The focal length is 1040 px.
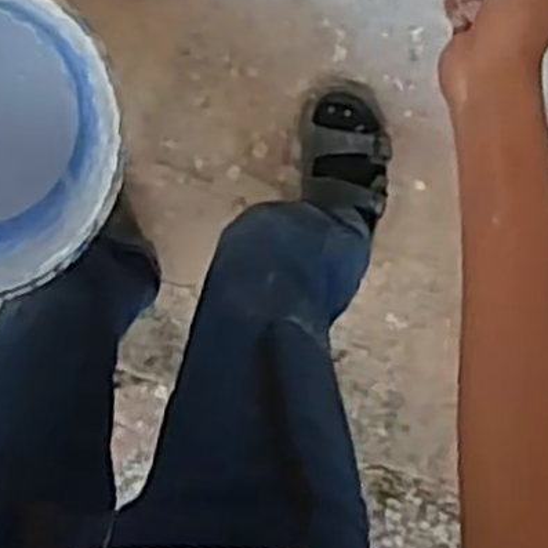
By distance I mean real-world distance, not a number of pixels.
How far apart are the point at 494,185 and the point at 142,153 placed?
2.986 ft

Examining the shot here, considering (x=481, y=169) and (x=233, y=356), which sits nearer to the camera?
(x=481, y=169)

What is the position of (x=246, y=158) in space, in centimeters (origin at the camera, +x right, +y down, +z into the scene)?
(-3.7, -15.6, 140.6)

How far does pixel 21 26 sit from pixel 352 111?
30.79 inches

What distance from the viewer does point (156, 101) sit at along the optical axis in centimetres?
137.9

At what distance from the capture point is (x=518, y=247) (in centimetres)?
53.1

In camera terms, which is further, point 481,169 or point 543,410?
point 481,169

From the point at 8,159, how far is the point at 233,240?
0.276 metres

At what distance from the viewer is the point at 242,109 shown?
1391 millimetres

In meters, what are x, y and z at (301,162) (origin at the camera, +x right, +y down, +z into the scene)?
(0.036, -0.149, 1.394)

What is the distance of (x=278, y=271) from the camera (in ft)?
2.853

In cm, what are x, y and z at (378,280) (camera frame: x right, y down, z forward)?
(14.5, 0.7, 150.6)

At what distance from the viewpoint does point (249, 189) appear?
4.639ft

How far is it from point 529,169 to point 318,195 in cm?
83.0

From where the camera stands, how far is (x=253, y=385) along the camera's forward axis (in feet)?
2.479

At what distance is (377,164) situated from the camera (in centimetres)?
136.6

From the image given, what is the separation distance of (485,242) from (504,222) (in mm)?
13

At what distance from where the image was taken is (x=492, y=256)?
1.747ft

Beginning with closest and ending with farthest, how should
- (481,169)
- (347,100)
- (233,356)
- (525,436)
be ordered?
1. (525,436)
2. (481,169)
3. (233,356)
4. (347,100)

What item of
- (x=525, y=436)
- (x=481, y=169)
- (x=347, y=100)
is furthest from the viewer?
(x=347, y=100)

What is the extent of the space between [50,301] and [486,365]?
477 mm

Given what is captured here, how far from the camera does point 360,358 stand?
1.534 metres

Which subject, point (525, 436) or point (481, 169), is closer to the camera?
point (525, 436)
